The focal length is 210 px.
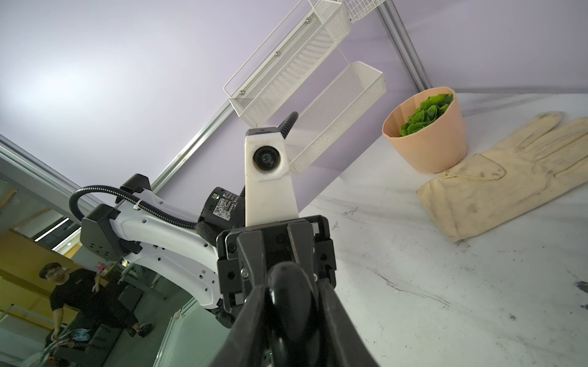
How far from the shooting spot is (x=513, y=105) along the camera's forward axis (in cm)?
41.4

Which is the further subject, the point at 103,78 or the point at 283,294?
the point at 103,78

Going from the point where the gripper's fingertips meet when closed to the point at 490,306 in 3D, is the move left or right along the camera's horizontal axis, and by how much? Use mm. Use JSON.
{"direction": "right", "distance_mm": 254}

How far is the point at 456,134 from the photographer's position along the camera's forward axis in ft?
1.256

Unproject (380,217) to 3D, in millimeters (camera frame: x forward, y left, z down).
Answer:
(470, -206, 86)

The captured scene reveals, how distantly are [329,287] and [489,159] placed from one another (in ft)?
1.486

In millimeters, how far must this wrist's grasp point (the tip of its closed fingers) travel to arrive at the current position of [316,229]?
102

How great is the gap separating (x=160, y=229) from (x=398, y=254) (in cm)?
41.0

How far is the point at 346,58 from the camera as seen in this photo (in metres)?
0.606

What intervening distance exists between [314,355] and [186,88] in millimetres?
664

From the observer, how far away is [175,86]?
57.9 centimetres

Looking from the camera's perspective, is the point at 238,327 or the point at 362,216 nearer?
the point at 238,327

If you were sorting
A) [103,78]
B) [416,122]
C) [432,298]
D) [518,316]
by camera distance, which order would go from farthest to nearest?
[103,78], [416,122], [432,298], [518,316]

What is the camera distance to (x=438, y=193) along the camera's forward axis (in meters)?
0.396

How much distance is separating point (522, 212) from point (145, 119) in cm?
83.5

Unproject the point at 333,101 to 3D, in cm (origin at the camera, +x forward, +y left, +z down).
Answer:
(63.3, -13.2, -21.7)

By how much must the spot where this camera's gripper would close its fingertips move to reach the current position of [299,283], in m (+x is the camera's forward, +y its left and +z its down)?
(-0.013, -0.005, -0.011)

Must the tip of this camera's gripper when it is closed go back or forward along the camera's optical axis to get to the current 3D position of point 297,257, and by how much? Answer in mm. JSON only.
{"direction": "forward", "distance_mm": 43}

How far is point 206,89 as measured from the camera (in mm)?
594

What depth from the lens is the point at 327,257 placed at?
0.185 meters

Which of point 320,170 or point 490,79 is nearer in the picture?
point 490,79

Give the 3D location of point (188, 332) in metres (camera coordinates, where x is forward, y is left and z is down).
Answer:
(0.719, 0.354, 0.509)

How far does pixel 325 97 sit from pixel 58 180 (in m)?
0.827

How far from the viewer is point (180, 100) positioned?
0.593m

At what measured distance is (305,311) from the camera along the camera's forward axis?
7.8 cm

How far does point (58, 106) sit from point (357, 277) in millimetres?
855

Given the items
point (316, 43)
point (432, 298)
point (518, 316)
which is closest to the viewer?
point (518, 316)
